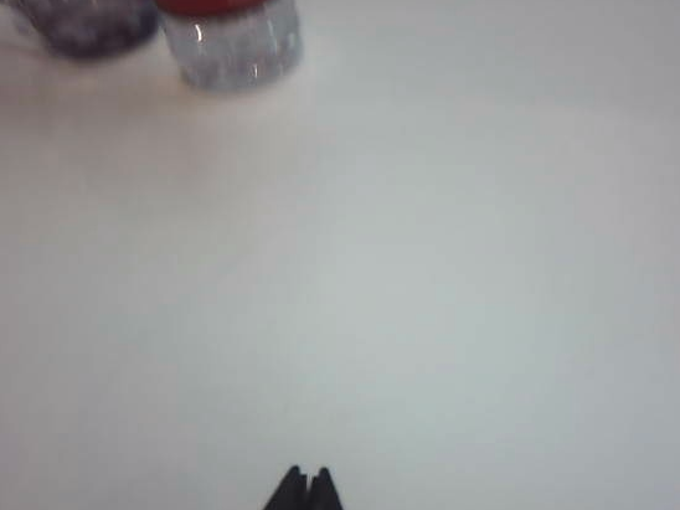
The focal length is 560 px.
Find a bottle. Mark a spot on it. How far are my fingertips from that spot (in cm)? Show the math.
Where the fingertips would meet: at (310, 492), depth ≈ 9.6 cm
Bottle: at (230, 26), depth ≈ 24.6 cm
Forward = object depth - fingertip depth = 24.6 - 9.6 = 15.0 cm
Right of the fingertips ≈ -4.9 cm
Down from the fingertips ≈ -14.4 cm
Total distance = √(forward² + right² + down²) = √(15.0² + (-4.9)² + (-14.4)²) = 21.4 cm
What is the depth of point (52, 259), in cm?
21.3
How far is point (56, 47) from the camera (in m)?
0.30
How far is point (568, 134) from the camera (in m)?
0.23
